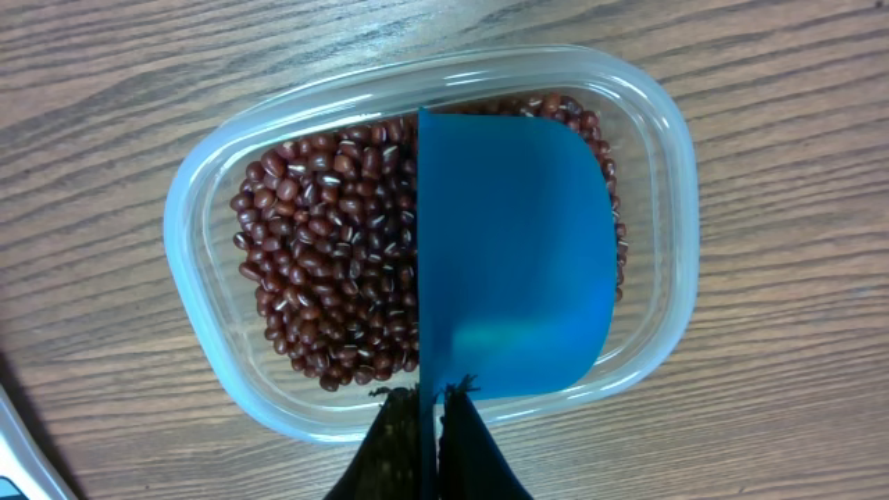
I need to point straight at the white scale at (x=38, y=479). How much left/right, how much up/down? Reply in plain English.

Just 20.7 cm left and 13.2 cm down.

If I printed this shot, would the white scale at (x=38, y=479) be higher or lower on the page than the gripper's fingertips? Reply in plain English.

The white scale at (x=38, y=479) is lower in the shot.

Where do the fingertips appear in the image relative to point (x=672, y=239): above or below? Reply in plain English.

In the image, the fingertips are below point (x=672, y=239).

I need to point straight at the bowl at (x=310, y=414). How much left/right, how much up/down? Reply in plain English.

Just 4.6 cm left and 4.9 cm down.

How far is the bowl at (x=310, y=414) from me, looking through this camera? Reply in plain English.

15.9 cm, roughly.

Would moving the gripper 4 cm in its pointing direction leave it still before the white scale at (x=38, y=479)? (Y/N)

Y

